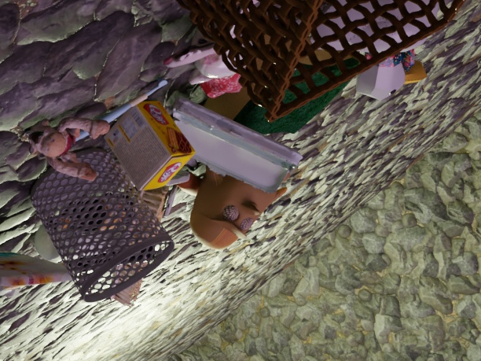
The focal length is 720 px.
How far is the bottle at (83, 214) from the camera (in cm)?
122.8
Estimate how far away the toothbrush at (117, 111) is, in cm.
101.1
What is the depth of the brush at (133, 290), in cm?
135.4
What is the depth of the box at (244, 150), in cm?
112.8
